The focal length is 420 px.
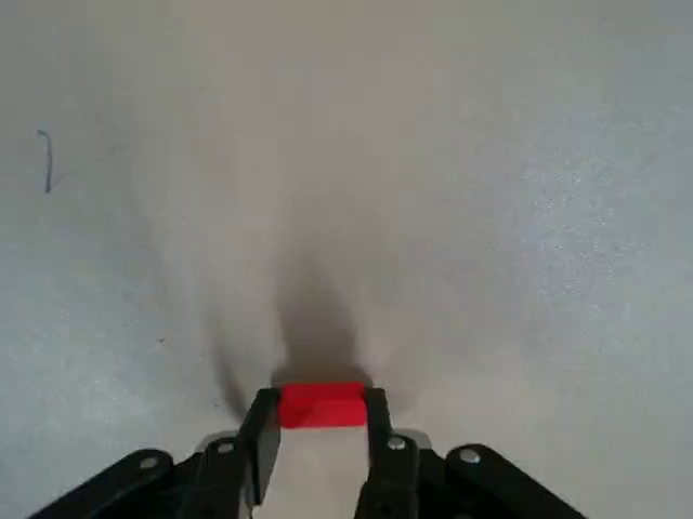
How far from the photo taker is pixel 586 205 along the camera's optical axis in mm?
146

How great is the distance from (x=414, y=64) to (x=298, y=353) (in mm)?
108

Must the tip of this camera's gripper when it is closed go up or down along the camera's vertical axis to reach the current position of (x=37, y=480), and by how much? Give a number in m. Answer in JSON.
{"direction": "down", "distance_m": 0.033}

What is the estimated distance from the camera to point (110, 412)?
160 millimetres

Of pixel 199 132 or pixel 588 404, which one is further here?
pixel 588 404

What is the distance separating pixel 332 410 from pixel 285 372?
0.023 metres

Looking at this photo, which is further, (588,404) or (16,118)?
(588,404)

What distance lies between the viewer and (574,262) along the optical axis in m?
0.151

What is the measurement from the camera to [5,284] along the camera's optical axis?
0.148m

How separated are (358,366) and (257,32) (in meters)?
0.119

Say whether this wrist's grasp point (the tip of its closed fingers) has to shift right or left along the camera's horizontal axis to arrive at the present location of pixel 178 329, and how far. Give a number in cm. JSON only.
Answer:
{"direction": "left", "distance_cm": 5.4}

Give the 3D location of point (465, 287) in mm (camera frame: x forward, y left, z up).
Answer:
(152, -43, -9)

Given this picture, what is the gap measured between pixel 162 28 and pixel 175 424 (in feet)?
0.461

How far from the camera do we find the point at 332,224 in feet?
0.480

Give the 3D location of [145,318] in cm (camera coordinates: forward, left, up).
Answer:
(15.2, 7.4, -2.1)

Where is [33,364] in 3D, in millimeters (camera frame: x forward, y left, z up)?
(155, 117, -39)

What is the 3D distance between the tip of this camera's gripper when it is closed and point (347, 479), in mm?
37

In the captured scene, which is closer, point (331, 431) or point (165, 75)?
point (165, 75)

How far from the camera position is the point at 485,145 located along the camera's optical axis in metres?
0.141

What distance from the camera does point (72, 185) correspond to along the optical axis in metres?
0.141

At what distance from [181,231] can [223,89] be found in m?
0.050

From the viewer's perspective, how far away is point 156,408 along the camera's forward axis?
16.0 centimetres

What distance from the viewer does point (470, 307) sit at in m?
0.154

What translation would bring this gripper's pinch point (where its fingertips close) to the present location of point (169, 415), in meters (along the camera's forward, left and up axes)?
(0.005, 0.060, -0.005)

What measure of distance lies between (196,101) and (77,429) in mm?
133
